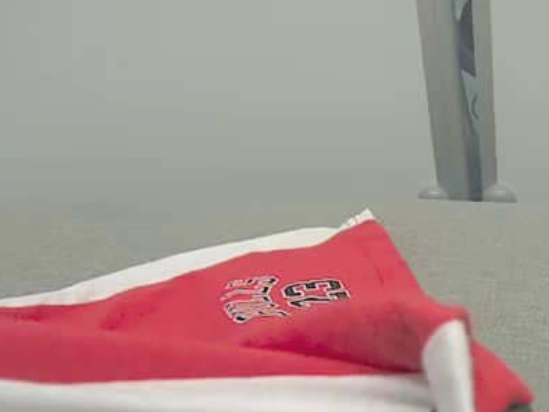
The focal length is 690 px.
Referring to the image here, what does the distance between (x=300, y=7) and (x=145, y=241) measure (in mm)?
370

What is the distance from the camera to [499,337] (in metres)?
0.310

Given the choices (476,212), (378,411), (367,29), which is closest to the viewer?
(378,411)

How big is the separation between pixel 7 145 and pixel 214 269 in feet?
2.235

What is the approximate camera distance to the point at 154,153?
91.9 cm

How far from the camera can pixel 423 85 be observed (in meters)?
0.740

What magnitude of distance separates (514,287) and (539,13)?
0.405 meters

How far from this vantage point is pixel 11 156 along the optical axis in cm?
101.4

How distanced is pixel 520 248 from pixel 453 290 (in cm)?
6.2

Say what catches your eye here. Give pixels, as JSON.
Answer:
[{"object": "shorts", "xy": [305, 290]}]

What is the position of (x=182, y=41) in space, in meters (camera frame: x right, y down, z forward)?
(-0.089, -0.169, 0.835)

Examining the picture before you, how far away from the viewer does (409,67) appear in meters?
0.739

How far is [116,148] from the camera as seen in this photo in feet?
3.080

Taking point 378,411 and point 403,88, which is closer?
point 378,411

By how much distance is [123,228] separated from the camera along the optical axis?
1.682 feet

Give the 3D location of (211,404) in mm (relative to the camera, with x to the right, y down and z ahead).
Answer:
(-11, 34, 122)

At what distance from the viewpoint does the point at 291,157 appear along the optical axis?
0.844 meters
